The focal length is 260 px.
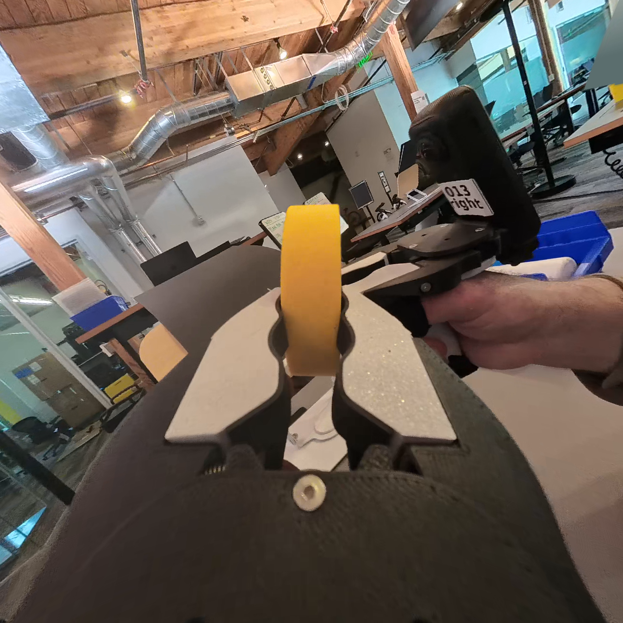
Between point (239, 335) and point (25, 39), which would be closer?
point (239, 335)

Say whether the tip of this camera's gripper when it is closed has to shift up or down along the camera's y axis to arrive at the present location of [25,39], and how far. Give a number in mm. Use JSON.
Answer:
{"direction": "up", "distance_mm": 2093}

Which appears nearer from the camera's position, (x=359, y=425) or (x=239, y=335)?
(x=359, y=425)

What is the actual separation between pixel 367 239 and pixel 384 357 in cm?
335.1

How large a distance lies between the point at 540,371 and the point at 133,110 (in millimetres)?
4703

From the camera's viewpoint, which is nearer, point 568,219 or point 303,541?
point 303,541

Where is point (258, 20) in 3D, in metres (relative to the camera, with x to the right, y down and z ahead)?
(-0.571, -3.128, 2.814)

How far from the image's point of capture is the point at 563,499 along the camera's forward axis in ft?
0.796

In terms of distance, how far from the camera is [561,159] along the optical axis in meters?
3.841

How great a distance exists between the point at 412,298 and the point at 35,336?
4.293 meters

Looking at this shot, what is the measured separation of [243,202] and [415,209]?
3.300 metres

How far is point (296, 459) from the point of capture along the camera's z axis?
0.460 m

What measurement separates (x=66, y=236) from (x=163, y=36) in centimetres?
237.2

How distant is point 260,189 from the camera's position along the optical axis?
187.81 inches

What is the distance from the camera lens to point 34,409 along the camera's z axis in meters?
3.785

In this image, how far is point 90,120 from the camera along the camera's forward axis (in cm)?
310.7

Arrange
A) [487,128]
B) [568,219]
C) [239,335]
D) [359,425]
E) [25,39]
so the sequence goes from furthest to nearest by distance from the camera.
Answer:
[25,39], [568,219], [487,128], [239,335], [359,425]

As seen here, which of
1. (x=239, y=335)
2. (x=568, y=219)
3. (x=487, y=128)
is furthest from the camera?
(x=568, y=219)

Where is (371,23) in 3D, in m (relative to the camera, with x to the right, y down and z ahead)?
(0.758, -3.625, 3.293)

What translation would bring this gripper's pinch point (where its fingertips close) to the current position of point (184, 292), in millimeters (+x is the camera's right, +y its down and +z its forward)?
(-266, -29, 404)

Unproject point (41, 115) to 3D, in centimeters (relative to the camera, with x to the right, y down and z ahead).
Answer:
(-182.9, -132.8, 176.7)

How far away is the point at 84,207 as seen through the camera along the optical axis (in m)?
3.407

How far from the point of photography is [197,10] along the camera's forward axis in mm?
2545

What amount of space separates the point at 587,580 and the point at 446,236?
28.2 cm

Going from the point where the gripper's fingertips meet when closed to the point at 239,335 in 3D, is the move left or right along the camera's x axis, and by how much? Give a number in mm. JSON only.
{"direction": "left", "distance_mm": 26}

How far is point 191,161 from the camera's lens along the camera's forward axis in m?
4.137

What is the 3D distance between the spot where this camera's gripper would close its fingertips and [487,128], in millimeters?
138
